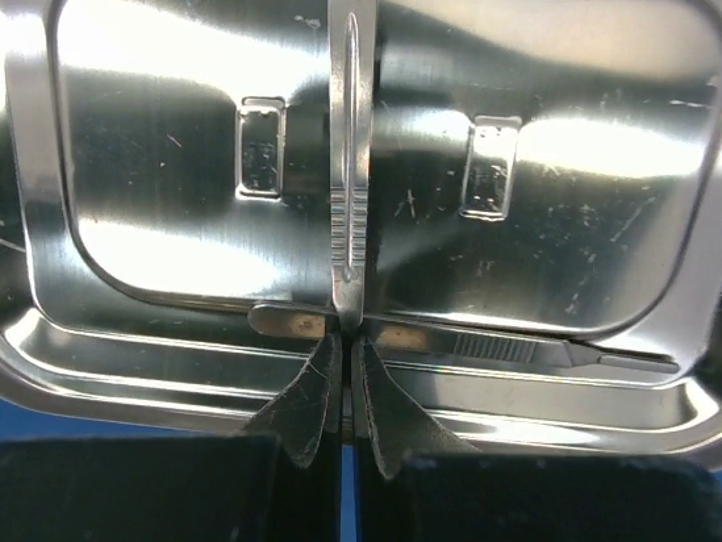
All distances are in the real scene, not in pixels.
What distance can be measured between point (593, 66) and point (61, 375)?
171 mm

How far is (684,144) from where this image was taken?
12.9cm

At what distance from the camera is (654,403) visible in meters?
0.150

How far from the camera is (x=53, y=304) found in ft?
0.489

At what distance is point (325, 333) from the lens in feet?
0.486

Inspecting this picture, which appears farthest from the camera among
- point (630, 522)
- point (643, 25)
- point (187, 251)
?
point (187, 251)

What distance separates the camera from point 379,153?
0.133 metres

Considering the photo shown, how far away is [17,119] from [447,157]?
0.112 metres

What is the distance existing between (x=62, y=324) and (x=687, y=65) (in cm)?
18.0

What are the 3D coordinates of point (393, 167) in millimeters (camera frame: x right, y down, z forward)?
(8, -26, 134)

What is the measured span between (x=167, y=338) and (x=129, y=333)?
0.45 inches

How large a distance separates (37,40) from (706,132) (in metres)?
0.167

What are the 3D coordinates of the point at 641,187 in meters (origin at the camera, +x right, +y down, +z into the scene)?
(0.071, -0.021, 0.133)

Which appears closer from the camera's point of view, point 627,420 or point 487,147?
point 487,147

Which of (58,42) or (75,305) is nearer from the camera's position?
(58,42)

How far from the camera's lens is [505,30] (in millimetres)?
123

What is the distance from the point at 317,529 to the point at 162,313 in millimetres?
106

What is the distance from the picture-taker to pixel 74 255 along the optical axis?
145 millimetres

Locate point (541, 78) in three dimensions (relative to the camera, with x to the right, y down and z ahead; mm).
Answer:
(43, -46, 126)

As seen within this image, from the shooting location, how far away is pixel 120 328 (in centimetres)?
15.1

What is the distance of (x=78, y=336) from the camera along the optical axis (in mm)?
152

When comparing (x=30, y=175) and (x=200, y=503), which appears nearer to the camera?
(x=200, y=503)

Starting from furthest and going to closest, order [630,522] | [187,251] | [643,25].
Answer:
[187,251] > [643,25] > [630,522]
